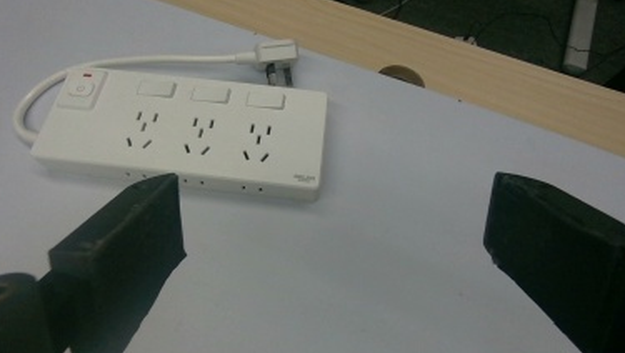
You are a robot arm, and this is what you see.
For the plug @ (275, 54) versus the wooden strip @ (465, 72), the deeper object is the wooden strip.
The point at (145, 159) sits 10.1 inches from the camera.
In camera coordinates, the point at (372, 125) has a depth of 12.0 inches.
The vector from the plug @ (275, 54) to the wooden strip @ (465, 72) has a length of 7.8 inches.
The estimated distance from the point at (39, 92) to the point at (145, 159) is 5.3 inches.
